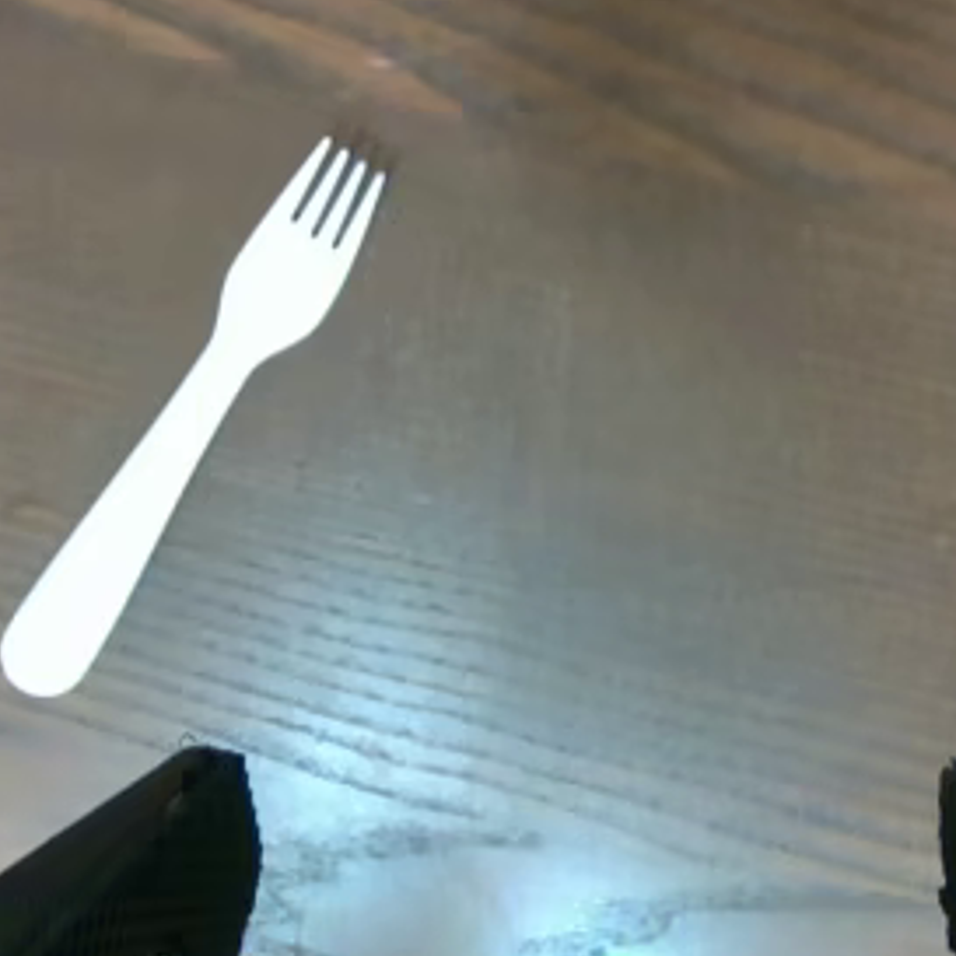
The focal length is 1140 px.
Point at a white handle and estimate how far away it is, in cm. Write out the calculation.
Pixel: (71, 611)
Edges: (25, 687), (225, 354)
Span in pixels = sqrt((225 - 25)^2 + (687 - 354)^2) = 388 px
Actual span ≈ 10.2 cm
Distance = focal length * actual span / span in pixels = 1140 * 10.2 / 388 = 30.0 cm
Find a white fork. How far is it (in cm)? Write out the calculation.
Pixel: (288, 267)
Edges: (15, 685), (362, 163)
Span in pixels = sqrt((362 - 15)^2 + (685 - 163)^2) = 627 px
Actual span ≈ 16.3 cm
Distance = focal length * actual span / span in pixels = 1140 * 16.3 / 627 = 29.6 cm
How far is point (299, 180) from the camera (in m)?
0.292
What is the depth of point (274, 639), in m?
0.300
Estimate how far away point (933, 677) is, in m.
0.309
